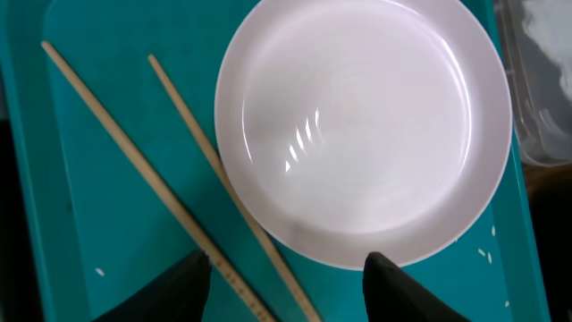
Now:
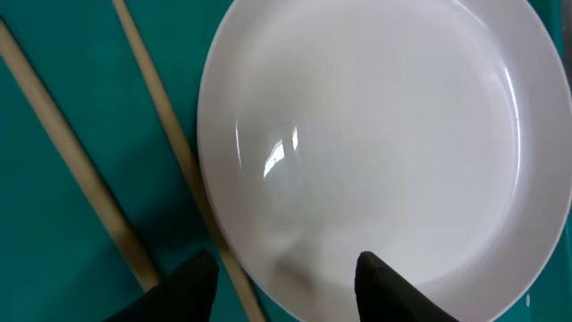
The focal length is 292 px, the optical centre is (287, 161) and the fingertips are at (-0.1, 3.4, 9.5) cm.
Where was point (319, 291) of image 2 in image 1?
[323, 237]
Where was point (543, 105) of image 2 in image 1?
[482, 76]
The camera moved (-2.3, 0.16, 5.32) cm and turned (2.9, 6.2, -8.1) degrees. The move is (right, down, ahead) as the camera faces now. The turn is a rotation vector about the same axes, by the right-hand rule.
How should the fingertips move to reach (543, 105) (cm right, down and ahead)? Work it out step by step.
In image 1: (482, 76)
Lens distortion: small
With the camera's turn undone = (482, 76) rotated by (-2.9, -6.2, 8.1) degrees = (446, 121)
Shift in x = 446 - 543 = -97 px
Pixels from centre = 446 - 287 = 159 px
Depth = (focal length * move right - pixels from centre * move ahead) / shift = (292 * (-2.3) - 159 * 5.32) / (-97) = (-671.6 - 845.88) / (-97) = -1517.48 / (-97) = 15.6 cm
Right of the camera ≈ 13.9 cm
Down from the camera ≈ -3.1 cm
From the fingertips = (right, down, depth) - fingertips = (13.9, -3.1, 15.6) - (-0.1, 3.4, 9.5) = (14.0, -6.5, 6.1) cm
Between the fingers? no
